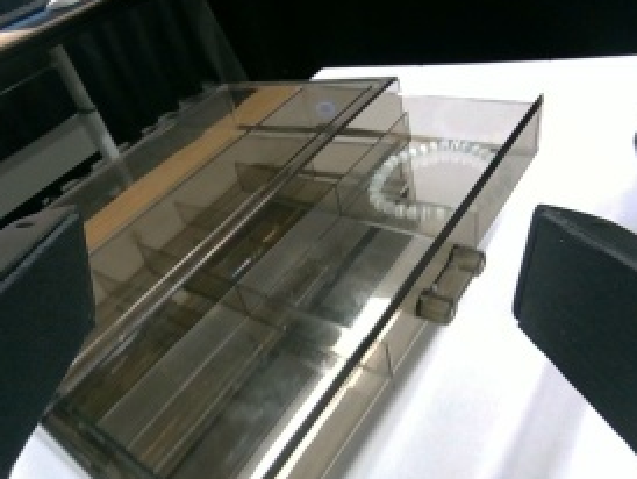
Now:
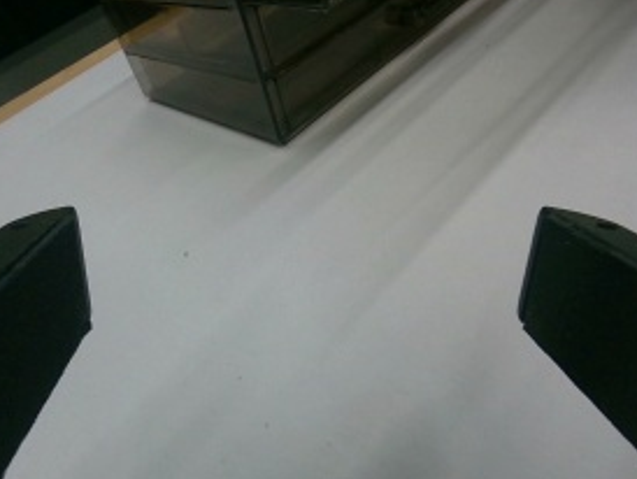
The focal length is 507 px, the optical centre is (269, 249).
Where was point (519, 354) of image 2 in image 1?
out of view
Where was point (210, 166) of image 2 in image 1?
out of view
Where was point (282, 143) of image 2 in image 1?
out of view
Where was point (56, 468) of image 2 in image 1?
out of view
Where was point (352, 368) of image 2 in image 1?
out of view
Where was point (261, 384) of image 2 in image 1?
out of view
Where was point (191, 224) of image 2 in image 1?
out of view
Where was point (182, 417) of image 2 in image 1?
out of view
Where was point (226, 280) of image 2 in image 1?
out of view
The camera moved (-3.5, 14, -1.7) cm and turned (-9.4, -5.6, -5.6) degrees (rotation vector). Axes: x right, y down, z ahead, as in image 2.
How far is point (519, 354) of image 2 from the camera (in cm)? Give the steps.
Match in image 1: out of view, so can't triangulate
Estimated depth ~ 14.3 cm
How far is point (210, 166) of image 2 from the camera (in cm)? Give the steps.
Match in image 1: out of view, so can't triangulate
Estimated depth ~ 25.8 cm
